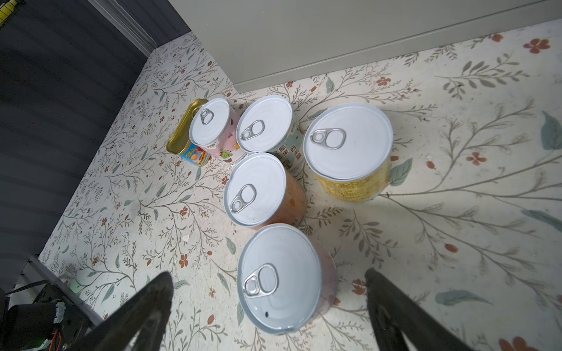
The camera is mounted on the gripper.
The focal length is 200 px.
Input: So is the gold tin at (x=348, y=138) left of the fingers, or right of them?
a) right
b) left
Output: a
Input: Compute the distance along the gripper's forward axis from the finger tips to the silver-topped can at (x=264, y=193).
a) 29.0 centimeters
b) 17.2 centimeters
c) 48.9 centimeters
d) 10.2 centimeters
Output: d
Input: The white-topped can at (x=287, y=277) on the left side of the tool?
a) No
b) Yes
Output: a
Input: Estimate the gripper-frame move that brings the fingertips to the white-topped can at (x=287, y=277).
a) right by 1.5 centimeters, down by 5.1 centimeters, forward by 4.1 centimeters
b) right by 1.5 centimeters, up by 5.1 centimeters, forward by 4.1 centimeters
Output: a
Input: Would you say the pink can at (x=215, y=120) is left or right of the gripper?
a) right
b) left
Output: b
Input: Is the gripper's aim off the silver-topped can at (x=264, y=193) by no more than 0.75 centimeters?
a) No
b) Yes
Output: a
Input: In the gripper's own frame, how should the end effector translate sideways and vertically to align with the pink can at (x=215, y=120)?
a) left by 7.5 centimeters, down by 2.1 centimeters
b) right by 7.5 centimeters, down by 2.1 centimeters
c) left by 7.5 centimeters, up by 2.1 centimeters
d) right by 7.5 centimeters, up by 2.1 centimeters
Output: c
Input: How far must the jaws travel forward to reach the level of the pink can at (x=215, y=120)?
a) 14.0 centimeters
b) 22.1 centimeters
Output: b
